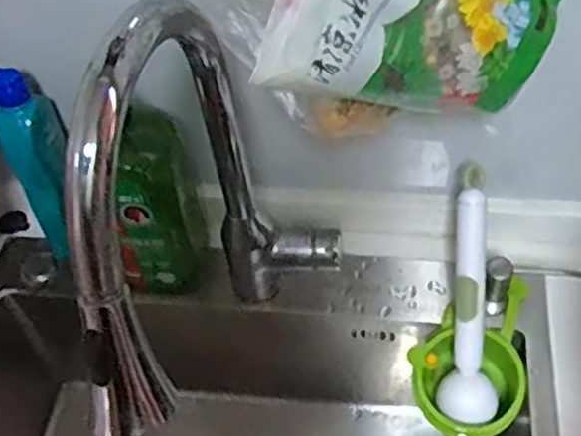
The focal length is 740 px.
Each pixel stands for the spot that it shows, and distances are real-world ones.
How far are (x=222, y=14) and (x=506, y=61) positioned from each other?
0.209 meters

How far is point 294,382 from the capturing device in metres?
0.884

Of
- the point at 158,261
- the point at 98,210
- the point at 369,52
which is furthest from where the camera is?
the point at 158,261

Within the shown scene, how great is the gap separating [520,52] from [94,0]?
0.464m

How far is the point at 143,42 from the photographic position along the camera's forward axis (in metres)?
0.435

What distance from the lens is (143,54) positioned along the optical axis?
435mm

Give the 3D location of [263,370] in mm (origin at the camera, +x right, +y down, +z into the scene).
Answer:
(-32, 181, 876)

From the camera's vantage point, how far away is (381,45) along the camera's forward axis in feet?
1.652

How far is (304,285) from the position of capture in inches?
30.40

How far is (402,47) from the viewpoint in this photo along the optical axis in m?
0.509

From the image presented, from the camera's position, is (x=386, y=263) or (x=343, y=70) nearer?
(x=343, y=70)

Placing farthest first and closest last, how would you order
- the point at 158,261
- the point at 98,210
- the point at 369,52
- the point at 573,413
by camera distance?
1. the point at 158,261
2. the point at 573,413
3. the point at 369,52
4. the point at 98,210

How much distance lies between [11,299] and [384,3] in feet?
1.811

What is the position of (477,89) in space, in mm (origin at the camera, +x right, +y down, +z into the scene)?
(139, -95, 542)

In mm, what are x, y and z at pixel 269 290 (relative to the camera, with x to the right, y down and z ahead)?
(-22, 75, 768)

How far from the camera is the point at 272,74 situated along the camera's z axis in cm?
51.4

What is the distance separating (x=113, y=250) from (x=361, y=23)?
0.722ft

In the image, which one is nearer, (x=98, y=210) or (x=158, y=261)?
(x=98, y=210)

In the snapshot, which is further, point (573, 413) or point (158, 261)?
point (158, 261)

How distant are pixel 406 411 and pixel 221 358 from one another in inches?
9.08

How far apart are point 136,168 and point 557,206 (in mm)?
434

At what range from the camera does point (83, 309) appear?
1.442 ft

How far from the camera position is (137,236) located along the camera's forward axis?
70.5 centimetres
